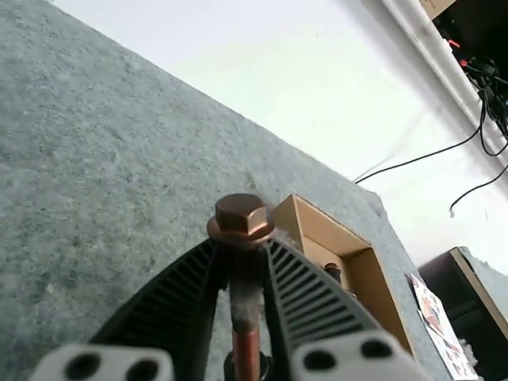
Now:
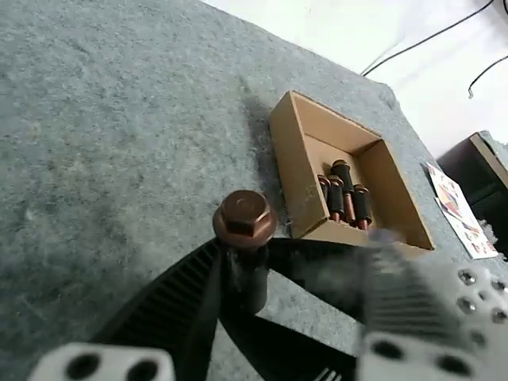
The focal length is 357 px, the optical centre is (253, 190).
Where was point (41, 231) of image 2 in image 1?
[57, 305]
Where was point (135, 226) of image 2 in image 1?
hidden
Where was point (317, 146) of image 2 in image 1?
[312, 247]
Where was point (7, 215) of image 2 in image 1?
[29, 286]
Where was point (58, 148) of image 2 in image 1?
[84, 224]
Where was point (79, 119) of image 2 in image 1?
[107, 199]
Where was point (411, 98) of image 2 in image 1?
[397, 208]
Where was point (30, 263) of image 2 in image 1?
[41, 337]
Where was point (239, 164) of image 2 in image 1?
hidden
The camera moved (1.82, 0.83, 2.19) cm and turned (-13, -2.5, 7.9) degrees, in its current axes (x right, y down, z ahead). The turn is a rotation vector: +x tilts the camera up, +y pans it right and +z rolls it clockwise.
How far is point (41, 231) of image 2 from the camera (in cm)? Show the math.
Same point in image 1: (57, 305)
Lens distortion: small
With the camera's turn undone = (57, 305) rotated by (13, 2.5, -7.9) degrees = (97, 242)
Shift in x = 97 - 41 = 56 px
Pixels from centre = 97 - 253 = -156 px
Depth = (focal length × move right - pixels from centre × move ahead) / shift = (357 × 1.82 - (-156) × 2.19) / 56 = (649.74 - (-341.64)) / 56 = 991.38 / 56 = 17.7 cm
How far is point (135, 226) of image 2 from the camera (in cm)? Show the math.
Same point in image 1: hidden, so can't triangulate
Depth ≈ 21.2 cm
